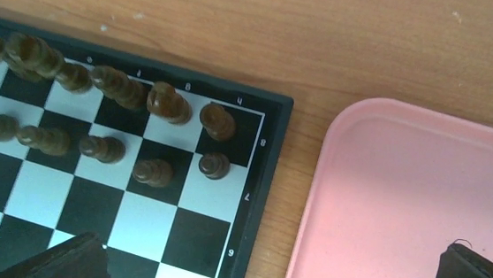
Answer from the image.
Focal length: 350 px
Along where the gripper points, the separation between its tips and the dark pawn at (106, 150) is 88 millimetres.
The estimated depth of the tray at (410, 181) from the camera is 207 millimetres.
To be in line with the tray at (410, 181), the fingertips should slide 81 millimetres right.
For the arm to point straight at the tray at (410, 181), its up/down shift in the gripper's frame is 42 millimetres down.
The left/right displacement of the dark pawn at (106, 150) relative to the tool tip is 89 millimetres left.
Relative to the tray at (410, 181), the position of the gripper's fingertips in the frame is lower.
